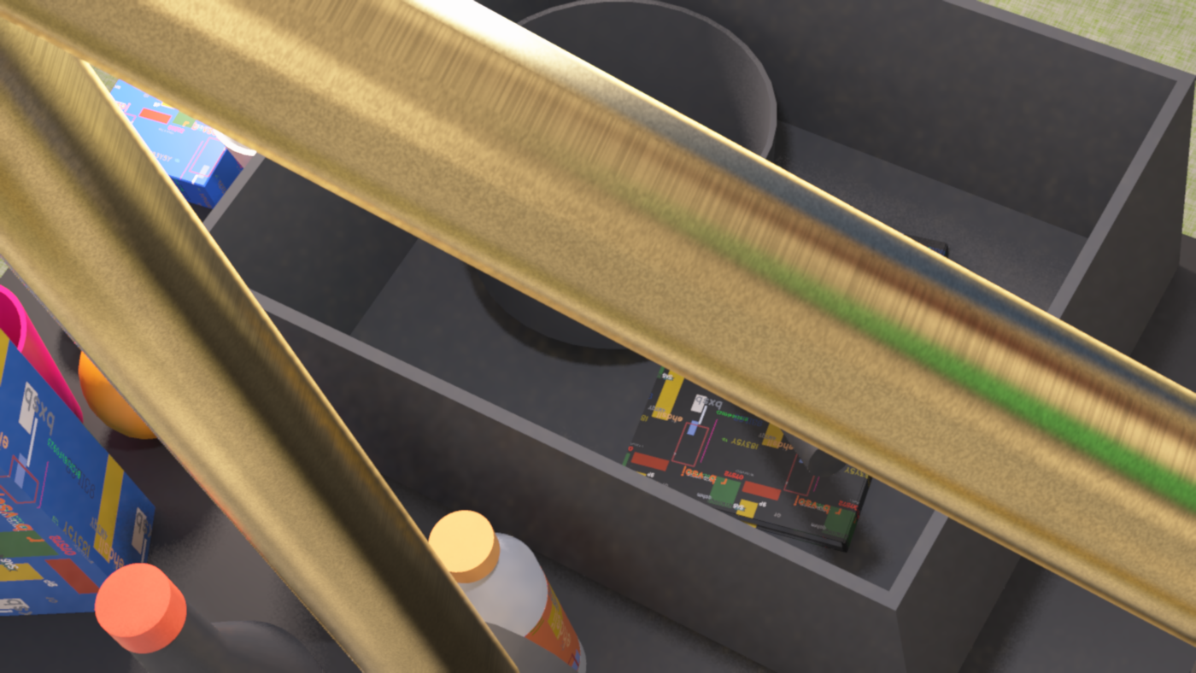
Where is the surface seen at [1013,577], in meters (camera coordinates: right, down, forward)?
(0.208, 0.121, 1.058)

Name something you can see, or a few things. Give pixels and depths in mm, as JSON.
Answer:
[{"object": "bottle", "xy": [506, 583], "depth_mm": 963}]

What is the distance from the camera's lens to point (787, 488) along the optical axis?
108.8 cm

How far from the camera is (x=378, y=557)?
2.317 feet

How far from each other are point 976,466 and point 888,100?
2.386ft

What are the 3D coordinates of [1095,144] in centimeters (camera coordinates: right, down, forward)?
(25.1, -9.7, 106.3)

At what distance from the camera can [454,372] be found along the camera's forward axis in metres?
1.176

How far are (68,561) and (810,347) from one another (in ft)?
2.447

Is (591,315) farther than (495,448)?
No

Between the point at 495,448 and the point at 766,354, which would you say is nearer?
the point at 766,354

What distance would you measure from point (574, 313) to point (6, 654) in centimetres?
79.7

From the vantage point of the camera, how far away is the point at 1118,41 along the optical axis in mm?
2351

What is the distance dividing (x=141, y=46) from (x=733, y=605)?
2.094 feet

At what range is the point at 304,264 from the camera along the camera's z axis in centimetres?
113.2

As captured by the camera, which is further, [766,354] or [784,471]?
[784,471]

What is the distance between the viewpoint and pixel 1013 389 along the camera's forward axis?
425 millimetres

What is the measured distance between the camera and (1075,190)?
3.640 ft

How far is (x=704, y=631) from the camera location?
1.067 metres
